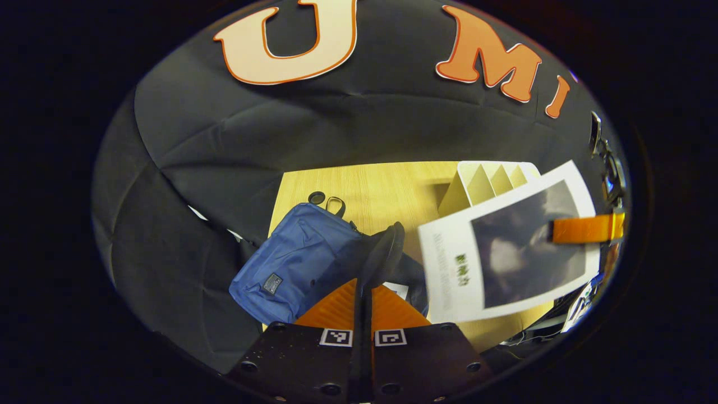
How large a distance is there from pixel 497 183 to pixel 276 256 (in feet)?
2.12

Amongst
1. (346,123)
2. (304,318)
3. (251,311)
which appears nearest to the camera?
(304,318)

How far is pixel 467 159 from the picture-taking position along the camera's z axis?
0.62m

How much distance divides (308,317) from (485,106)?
0.62 m

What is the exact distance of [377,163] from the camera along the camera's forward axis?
646 mm

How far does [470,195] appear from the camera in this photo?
0.48 metres

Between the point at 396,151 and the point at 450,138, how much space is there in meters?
0.20

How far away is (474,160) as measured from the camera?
0.62 m

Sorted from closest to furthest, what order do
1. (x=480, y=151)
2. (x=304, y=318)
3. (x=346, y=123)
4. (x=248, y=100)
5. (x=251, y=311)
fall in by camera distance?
(x=304, y=318) < (x=251, y=311) < (x=248, y=100) < (x=346, y=123) < (x=480, y=151)

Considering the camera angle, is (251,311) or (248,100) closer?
(251,311)

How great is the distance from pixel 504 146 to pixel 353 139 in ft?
1.99

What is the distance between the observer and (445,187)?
0.58 m

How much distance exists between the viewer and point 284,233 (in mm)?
376

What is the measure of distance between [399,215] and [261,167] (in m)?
0.51

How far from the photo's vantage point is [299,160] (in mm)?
587

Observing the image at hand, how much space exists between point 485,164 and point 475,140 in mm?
179

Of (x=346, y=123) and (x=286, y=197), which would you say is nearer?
(x=346, y=123)

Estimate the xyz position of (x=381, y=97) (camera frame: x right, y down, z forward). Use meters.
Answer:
(0.054, -0.289, 0.350)

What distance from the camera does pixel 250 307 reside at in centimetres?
26.7

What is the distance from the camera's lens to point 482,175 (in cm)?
40.5

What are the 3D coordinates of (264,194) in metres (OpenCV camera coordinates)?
(-0.389, -0.053, 0.674)

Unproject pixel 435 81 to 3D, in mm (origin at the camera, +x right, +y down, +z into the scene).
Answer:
(179, -327, 290)

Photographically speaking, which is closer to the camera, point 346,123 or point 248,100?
point 248,100
